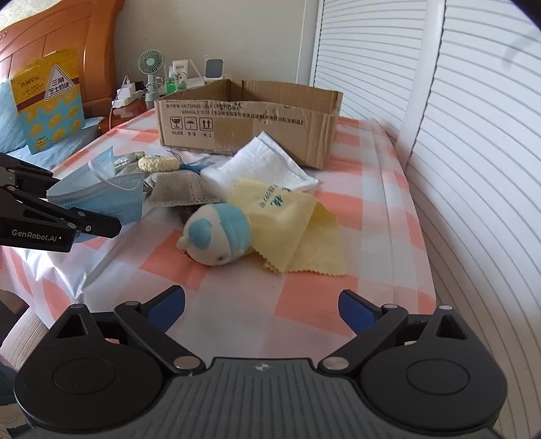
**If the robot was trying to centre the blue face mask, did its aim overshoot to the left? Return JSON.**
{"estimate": "no"}

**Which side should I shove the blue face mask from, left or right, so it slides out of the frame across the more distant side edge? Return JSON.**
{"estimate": "left"}

